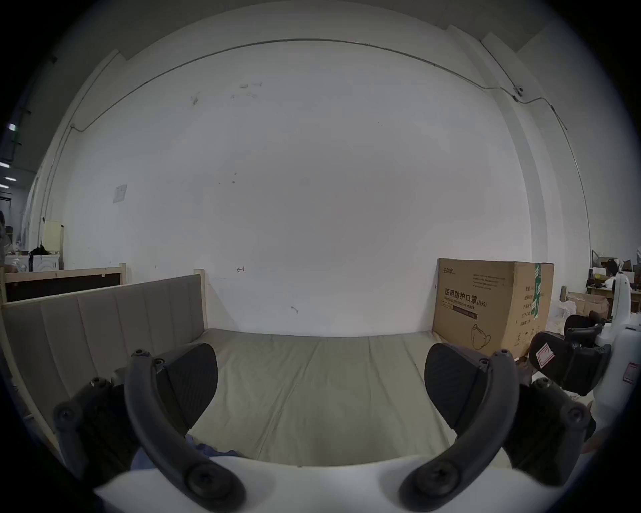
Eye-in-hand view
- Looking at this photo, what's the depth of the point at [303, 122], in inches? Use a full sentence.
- The camera is separated from the point at [303, 122] by 42.2 in.
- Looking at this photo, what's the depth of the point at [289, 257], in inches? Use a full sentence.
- The estimated depth of the point at [289, 257] from the camera is 42.6 in.
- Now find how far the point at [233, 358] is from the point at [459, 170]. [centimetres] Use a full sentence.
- The straight-line distance between the point at [459, 170] and the point at [233, 358] is 187.0 cm.
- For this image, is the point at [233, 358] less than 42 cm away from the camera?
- nope
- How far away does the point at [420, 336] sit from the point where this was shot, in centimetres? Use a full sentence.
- The distance from the camera to the point at [420, 336] is 101.3 cm.
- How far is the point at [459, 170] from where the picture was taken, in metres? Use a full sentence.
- The estimated depth of the point at [459, 170] from the camera is 1.090 m.
